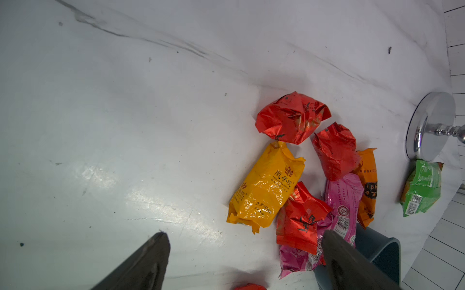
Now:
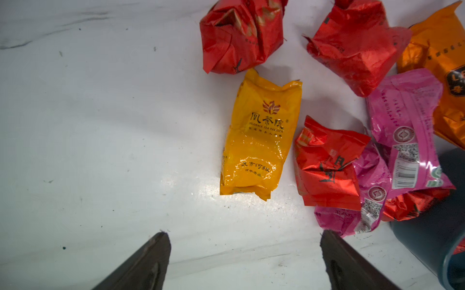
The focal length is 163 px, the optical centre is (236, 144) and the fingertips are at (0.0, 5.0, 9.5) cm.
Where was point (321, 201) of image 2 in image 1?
[291, 243]
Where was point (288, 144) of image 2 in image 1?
[286, 198]
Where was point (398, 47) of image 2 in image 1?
[356, 165]
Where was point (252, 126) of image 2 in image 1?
[273, 179]
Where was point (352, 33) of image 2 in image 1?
[338, 146]
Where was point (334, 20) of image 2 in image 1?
[330, 132]
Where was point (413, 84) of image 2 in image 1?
[352, 183]
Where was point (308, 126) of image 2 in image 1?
[298, 188]
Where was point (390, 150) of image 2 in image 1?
[333, 217]
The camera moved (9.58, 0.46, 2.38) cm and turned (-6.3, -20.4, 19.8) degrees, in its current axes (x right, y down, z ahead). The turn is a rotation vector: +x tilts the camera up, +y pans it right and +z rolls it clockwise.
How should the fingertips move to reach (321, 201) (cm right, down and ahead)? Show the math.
In image 1: (291, 243)
Lens distortion: small
With the camera's turn undone = (291, 243) rotated by (6.3, 20.4, -19.8) degrees = (398, 202)
Parallax in x = 398 - 321 = 77 px
Pixels from centre = 398 - 236 = 162 px
Depth = (focal length · move right - pixels from centre · move ahead) / parallax = (163 · 9.58 - 162 · 2.38) / 77 = (1561.54 - 385.56) / 77 = 1175.98 / 77 = 15.3 cm
Right of the camera ≈ 8.1 cm
Down from the camera ≈ 5.0 cm
Offset = (right, down, depth) - fingertips = (8.1, 5.0, 15.3) - (0.0, 5.0, 9.5) = (8.1, 0.0, 5.8) cm
If I closed now, would that point be between the fingertips? no
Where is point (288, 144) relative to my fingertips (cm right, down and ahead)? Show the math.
In image 1: (286, 198)
Lens distortion: small
With the camera's turn undone = (286, 198) rotated by (6.3, 20.4, -19.8) degrees = (374, 154)
Parallax in x = 374 - 288 = 86 px
Pixels from centre = 374 - 236 = 138 px
Depth = (focal length · move right - pixels from centre · move ahead) / parallax = (163 · 9.58 - 138 · 2.38) / 86 = (1561.54 - 328.44) / 86 = 1233.1 / 86 = 14.3 cm
Right of the camera = (x - centre x) · depth / focal length = (288 - 236) · 14.3 / 163 = 4.6 cm
Down from the camera = (y - centre y) · depth / focal length = (144 - 144) · 14.3 / 163 = 0.0 cm
Offset = (right, down, depth) - fingertips = (4.6, 0.0, 14.3) - (0.0, 5.0, 9.5) = (4.6, -5.0, 4.8) cm
If I closed now, would that point be between the fingertips? no
